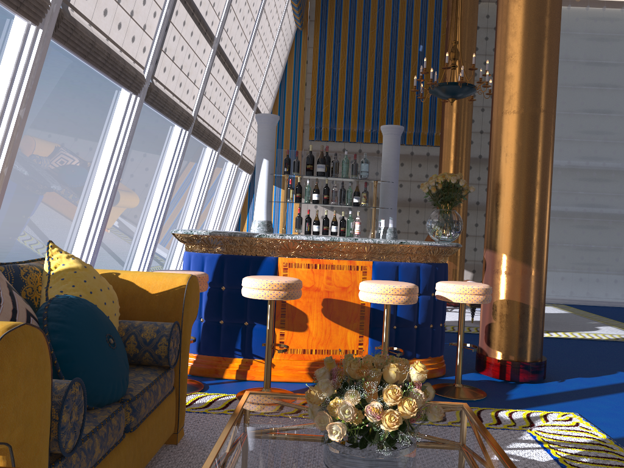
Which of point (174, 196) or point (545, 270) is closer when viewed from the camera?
point (545, 270)

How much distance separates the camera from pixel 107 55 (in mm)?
3741

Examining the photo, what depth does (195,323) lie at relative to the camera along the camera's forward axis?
397 cm

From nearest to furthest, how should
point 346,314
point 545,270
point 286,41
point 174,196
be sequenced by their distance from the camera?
point 346,314 → point 545,270 → point 286,41 → point 174,196

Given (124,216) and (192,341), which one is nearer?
(192,341)

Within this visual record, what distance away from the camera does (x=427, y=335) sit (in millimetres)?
4184

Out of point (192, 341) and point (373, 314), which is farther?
point (373, 314)

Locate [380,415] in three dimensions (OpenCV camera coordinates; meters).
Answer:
(0.17, 0.52, 1.61)

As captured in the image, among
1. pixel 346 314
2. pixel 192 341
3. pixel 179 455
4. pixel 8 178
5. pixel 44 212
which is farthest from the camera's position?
pixel 44 212

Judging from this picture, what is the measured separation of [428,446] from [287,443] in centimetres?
138

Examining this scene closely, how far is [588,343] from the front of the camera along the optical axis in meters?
6.10

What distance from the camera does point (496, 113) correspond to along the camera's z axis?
14.3 feet

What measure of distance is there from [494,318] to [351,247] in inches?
52.8

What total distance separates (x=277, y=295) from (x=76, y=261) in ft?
4.26

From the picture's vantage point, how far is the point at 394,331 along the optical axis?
407 centimetres

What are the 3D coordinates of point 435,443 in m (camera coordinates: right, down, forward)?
(0.81, 1.47, 3.89)

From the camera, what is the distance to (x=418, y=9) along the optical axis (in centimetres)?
1032

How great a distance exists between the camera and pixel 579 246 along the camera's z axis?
1030 centimetres

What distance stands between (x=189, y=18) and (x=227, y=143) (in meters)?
2.96

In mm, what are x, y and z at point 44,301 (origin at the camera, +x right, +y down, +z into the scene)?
(-1088, 240, 2109)

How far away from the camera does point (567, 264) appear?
33.8 feet

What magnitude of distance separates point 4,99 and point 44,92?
21970mm

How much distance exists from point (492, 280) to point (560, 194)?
6.87 meters
